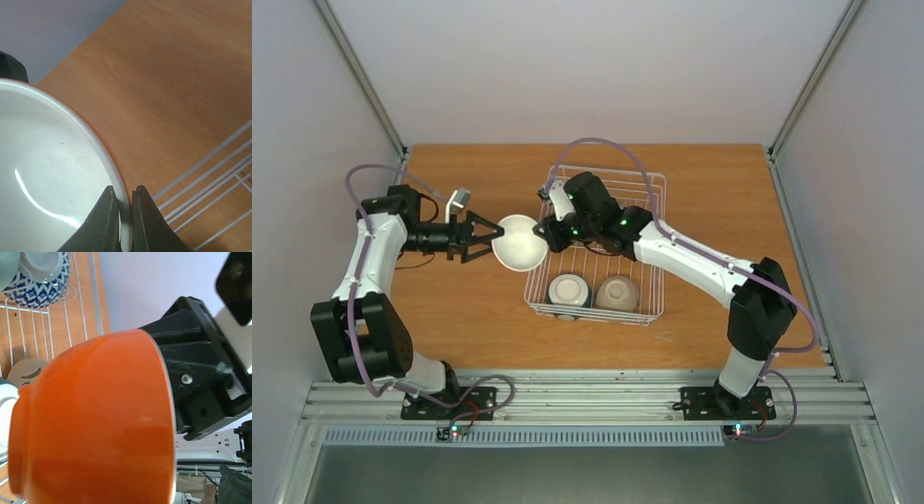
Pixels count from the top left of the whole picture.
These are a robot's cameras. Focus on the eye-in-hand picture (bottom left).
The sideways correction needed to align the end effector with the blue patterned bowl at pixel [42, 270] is 3.2 in to the left.
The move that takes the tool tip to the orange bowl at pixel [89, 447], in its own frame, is 0.1 in to the left, 0.9 in up and 0.3 in back.
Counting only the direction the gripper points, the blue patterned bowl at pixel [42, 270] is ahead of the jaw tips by 11.3 in.
